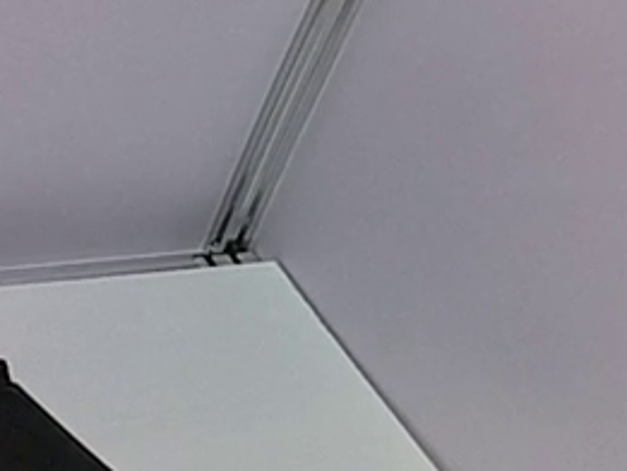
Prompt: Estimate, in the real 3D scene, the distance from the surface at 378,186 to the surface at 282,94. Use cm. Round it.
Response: 14

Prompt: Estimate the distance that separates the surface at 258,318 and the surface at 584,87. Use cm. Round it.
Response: 35

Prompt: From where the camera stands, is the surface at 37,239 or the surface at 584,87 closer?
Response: surface at 584,87

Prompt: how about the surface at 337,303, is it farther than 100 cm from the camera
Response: No

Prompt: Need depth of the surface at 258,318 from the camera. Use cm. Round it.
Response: 72

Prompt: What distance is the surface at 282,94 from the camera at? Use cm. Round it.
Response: 76

